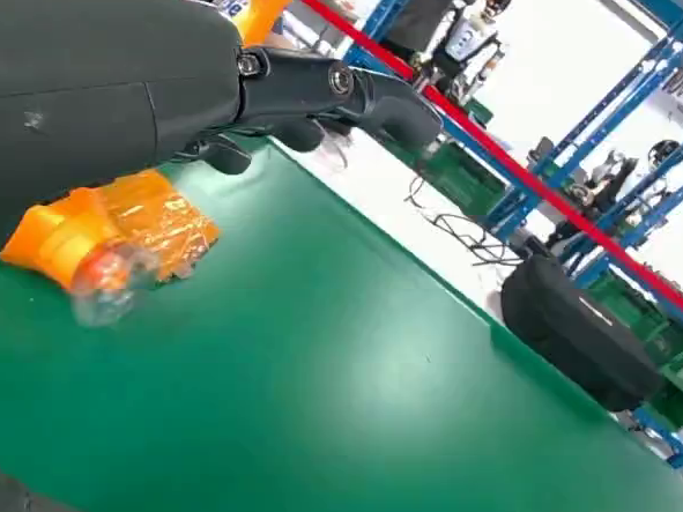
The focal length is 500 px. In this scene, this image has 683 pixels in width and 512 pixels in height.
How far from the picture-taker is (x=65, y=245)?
0.289 metres

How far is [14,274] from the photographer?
1.034ft

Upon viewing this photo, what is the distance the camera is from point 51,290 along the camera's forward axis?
1.065 ft

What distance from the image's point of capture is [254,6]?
0.596m
